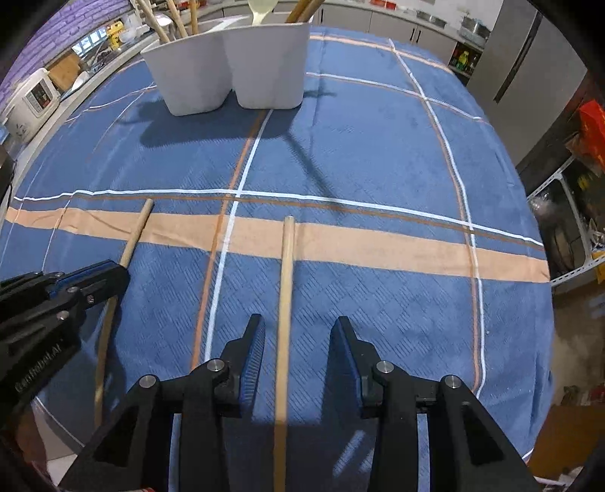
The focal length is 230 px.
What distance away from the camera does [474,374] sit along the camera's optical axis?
0.113 m

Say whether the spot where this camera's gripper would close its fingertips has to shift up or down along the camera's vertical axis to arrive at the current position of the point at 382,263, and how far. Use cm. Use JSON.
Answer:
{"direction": "up", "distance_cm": 3.6}

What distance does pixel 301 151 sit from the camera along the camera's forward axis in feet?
0.556

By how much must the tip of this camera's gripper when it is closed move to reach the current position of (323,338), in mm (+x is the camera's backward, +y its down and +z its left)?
(4, 6, -12)

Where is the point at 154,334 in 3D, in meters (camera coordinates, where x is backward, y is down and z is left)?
(-0.122, 0.046, 0.091)

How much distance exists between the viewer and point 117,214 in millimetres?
150

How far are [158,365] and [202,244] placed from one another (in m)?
0.084

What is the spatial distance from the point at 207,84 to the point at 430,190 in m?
0.220

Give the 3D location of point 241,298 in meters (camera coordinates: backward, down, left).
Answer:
(-0.132, 0.021, 0.033)

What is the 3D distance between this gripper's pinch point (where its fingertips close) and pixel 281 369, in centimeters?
2.8

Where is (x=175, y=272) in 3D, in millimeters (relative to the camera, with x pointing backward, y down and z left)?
(-135, 7, 80)

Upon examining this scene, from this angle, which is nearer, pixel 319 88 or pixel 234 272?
pixel 234 272

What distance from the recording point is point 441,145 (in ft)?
0.597

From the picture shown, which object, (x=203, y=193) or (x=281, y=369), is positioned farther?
(x=203, y=193)

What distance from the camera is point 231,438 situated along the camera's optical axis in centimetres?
10.3

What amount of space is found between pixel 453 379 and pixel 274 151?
184 millimetres

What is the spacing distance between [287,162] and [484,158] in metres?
0.226

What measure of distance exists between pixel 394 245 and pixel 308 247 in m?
0.057

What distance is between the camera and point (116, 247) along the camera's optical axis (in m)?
0.141

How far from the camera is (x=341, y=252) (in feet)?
0.465

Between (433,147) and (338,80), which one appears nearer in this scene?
(433,147)

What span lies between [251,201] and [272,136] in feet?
0.229

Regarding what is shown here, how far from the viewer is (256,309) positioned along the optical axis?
130 millimetres

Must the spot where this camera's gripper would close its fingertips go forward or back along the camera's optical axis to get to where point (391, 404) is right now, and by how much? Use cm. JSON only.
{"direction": "back", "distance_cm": 7.2}

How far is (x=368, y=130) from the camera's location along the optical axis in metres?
0.182

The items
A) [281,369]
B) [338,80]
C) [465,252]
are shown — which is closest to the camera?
[281,369]

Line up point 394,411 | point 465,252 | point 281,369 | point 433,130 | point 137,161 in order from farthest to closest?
point 433,130, point 137,161, point 465,252, point 281,369, point 394,411
